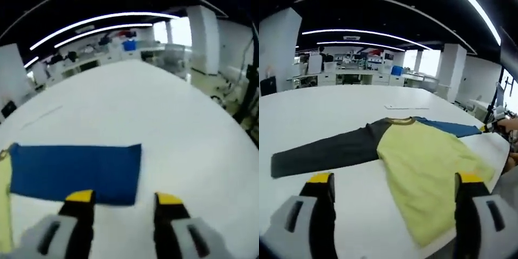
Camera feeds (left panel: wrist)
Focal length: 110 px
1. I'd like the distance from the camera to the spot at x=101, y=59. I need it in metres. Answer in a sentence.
The distance between the lens and the spot at x=101, y=59 is 1.835 m.
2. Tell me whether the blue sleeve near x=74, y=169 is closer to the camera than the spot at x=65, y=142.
Yes
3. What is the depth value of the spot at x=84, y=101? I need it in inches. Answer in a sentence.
The camera sees the spot at x=84, y=101 at a depth of 14.1 in.
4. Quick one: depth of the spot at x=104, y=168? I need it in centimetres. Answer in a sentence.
The camera is separated from the spot at x=104, y=168 by 16.4 cm.
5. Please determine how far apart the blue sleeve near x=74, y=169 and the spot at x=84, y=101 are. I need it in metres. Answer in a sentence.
Between the blue sleeve near x=74, y=169 and the spot at x=84, y=101, the distance is 0.259 m.
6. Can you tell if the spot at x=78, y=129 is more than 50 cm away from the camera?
No
